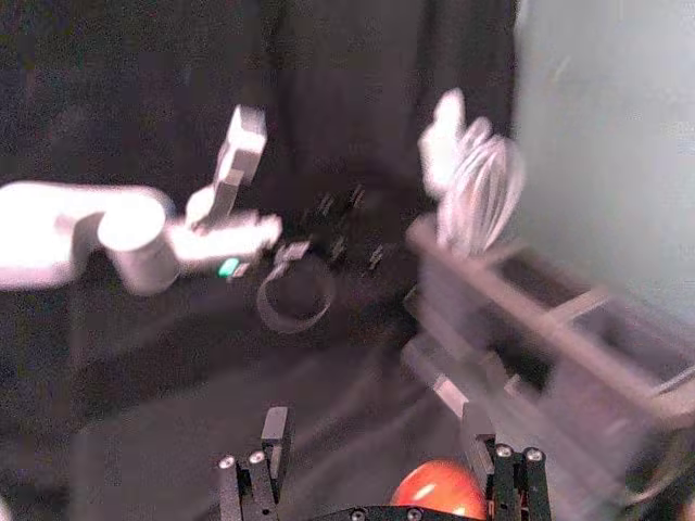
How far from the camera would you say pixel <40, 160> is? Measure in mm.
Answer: 724 millimetres
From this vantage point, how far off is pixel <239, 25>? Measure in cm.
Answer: 71 centimetres
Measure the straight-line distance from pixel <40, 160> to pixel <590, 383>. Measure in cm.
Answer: 85 centimetres
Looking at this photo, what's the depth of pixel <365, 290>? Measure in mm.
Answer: 565 millimetres
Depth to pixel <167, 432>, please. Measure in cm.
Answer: 40 centimetres
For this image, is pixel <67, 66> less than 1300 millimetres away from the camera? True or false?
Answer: True
